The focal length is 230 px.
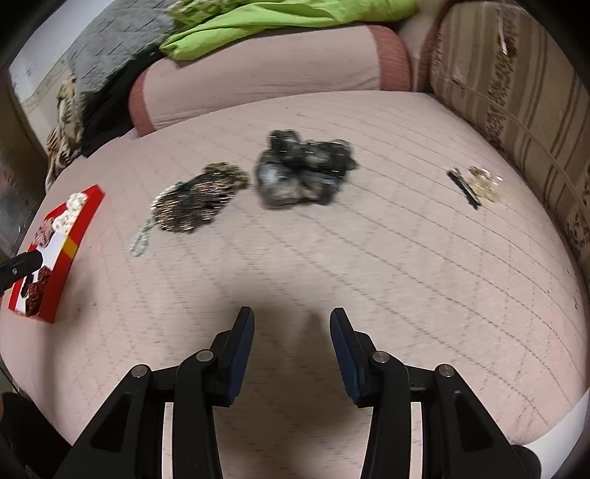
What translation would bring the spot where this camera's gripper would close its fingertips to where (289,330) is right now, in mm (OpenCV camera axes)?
(-2, 17, 24)

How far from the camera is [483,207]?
7.14 inches

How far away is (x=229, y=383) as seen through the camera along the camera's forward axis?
0.07 metres

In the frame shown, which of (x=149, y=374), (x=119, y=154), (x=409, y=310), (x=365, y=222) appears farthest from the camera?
(x=119, y=154)

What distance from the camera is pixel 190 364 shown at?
6.9 centimetres

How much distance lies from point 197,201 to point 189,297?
91mm

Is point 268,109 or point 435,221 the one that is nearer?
point 435,221

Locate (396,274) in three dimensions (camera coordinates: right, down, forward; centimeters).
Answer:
(8.2, 1.5, 16.2)

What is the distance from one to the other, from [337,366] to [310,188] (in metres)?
0.15

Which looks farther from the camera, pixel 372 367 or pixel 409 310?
pixel 409 310

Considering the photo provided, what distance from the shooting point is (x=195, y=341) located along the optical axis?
15.6 cm

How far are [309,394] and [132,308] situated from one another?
179 mm

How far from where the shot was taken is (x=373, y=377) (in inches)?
2.63

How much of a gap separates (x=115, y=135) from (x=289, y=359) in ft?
2.72

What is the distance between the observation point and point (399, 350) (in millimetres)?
129

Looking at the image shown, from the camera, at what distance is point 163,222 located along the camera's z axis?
22.2 centimetres

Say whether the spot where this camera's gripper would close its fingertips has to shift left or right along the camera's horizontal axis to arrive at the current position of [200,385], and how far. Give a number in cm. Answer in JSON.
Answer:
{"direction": "left", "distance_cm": 3.0}

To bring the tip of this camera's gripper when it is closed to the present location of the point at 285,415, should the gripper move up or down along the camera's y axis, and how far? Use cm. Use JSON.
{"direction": "down", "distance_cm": 6.7}

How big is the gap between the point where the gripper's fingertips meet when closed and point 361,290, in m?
0.06

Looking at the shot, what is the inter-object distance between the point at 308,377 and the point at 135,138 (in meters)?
0.74

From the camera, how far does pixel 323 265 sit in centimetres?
17.9

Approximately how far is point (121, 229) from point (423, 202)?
1.231ft

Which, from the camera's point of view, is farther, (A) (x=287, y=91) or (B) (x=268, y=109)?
(A) (x=287, y=91)

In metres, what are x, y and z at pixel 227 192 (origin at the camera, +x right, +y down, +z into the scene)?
(-0.068, -0.067, 0.232)

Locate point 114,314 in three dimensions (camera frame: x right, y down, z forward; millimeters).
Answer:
(-182, 62, 175)

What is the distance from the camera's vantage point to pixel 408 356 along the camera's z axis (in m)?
0.13

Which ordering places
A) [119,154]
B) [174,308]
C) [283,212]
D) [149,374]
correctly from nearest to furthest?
[149,374]
[174,308]
[283,212]
[119,154]
